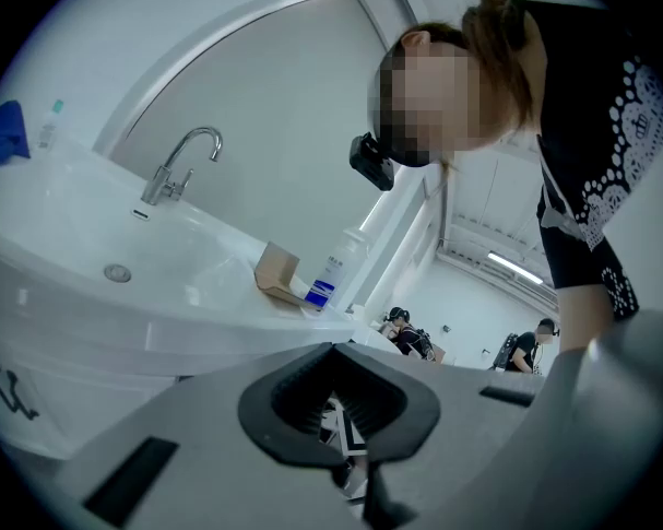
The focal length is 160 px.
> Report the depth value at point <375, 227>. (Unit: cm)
147
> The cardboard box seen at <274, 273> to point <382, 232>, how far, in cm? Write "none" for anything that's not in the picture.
121
